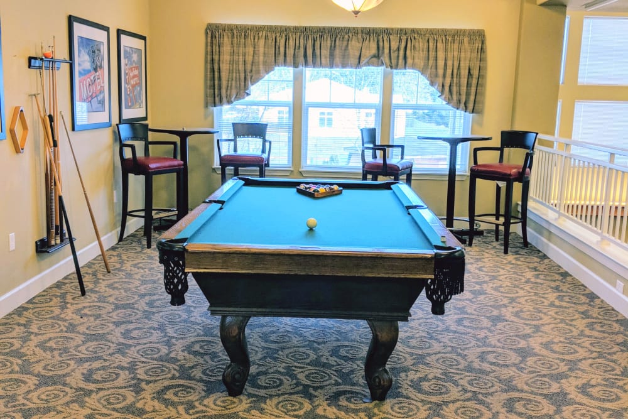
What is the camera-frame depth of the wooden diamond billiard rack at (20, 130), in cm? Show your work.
Opposite edges: (19, 106), (19, 153)
Actual span across the line of sight ≈ 31.1 cm
Span in the image = 153 − 106 = 47 px
Focal length ≈ 590 px
Depth = focal length × actual span ÷ span in the image = 590 × 31.1 ÷ 47 = 390.4 cm
